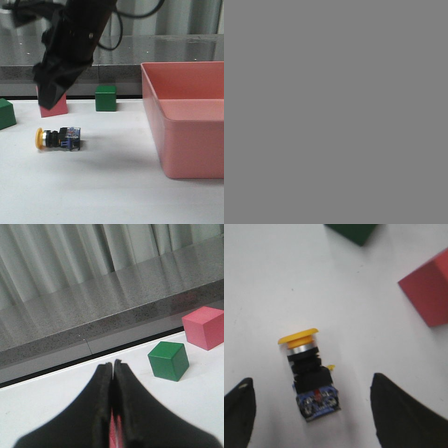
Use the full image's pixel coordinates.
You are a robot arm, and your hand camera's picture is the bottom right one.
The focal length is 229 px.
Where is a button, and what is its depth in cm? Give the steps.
Pixel: (308, 373)
Edges: (299, 332), (325, 414)
Span in pixels = √((325 − 299)² + (414 − 332)²) = 86 px
Actual span ≈ 7.6 cm
Depth = focal length × actual span ÷ span in pixels = 229 × 7.6 ÷ 86 = 20.2 cm
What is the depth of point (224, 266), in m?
0.228
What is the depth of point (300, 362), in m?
0.205
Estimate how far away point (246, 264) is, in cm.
23.1
